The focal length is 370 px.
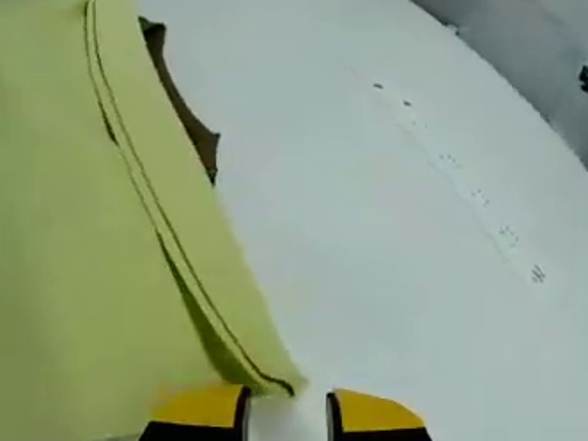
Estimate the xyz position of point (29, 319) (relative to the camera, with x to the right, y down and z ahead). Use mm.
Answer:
(-88, 34, 99)

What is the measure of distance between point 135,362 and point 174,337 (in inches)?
0.71

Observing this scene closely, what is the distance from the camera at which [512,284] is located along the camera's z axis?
0.242 m

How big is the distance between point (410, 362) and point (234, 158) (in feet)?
0.462

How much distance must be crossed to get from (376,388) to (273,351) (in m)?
0.053

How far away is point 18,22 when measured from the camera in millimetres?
176

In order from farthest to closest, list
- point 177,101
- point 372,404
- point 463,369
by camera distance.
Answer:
point 177,101
point 463,369
point 372,404

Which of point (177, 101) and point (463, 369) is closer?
point (463, 369)

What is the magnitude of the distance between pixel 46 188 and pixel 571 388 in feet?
1.139

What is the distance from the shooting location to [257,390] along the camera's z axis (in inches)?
4.94

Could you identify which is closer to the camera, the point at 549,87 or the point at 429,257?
the point at 429,257

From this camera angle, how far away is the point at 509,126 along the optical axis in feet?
1.583

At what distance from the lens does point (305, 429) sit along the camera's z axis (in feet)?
0.422

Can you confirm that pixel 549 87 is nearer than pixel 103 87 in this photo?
No

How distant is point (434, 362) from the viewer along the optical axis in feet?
0.566

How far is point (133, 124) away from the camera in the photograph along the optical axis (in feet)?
0.540

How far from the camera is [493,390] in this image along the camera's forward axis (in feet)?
0.576

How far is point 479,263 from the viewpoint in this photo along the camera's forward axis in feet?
0.785

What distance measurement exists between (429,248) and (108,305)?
0.606ft

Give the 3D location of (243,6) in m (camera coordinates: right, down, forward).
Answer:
(-0.052, -0.232, 0.356)

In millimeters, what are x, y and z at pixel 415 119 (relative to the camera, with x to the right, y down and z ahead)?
(116, -95, 334)

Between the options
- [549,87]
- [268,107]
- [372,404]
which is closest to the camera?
[372,404]

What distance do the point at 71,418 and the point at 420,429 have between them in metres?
0.104
